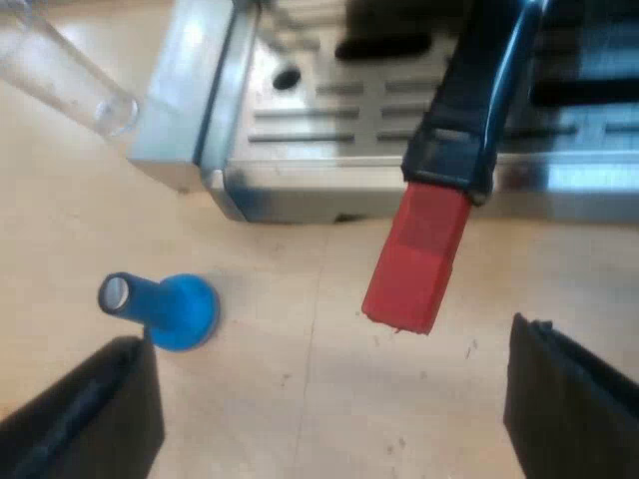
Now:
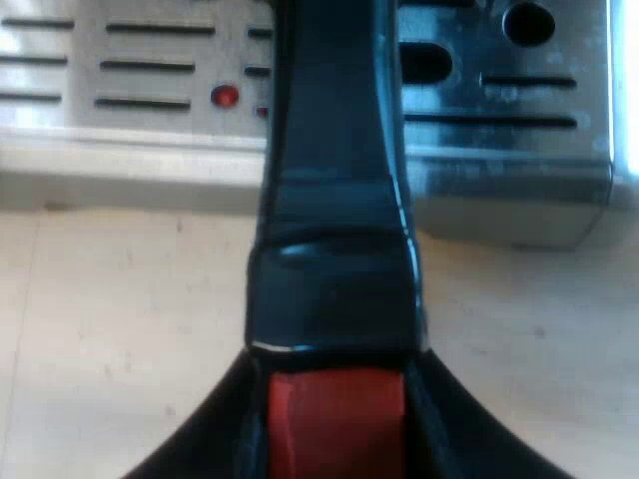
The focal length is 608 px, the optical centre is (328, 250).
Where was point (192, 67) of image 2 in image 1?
hidden
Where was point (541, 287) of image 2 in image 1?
out of view
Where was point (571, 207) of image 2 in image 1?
out of view
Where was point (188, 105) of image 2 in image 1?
hidden
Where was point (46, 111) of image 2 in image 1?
[344, 147]
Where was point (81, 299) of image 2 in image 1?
[357, 288]
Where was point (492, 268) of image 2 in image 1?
out of view
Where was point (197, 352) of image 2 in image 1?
[444, 330]
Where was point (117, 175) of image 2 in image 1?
[391, 188]
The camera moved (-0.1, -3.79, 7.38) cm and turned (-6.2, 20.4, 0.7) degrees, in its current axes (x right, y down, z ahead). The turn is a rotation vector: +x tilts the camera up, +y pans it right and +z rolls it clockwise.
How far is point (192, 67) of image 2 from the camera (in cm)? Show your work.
Match in image 1: hidden, so can't triangulate
Estimated depth ≈ 23.3 cm
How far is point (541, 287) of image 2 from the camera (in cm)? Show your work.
Match in image 1: out of view, so can't triangulate
Estimated depth ≈ 26.5 cm
